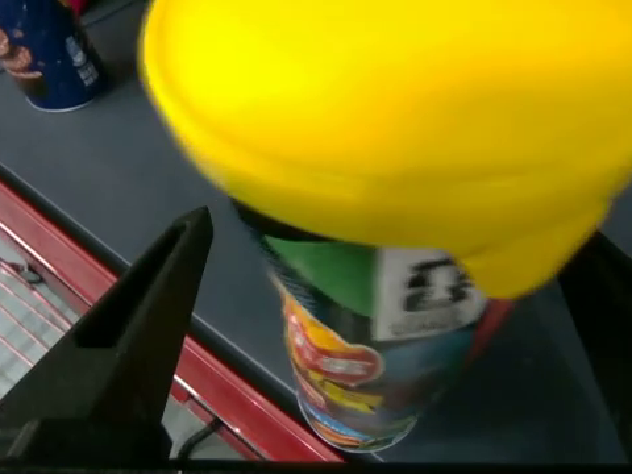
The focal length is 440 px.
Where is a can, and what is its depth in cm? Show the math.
Pixel: (34, 34)
Opposite edges: (5, 69), (81, 26)
Apparent span = sqrt((81 - 5)**2 + (69 - 26)**2) = 87 px
Actual span ~ 6.1 cm
Distance from the camera = focal length * actual span / apparent span = 440 * 6.1 / 87 = 30.9 cm
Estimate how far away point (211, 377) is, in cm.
24.3
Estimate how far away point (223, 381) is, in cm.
23.9
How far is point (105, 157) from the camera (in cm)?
31.9
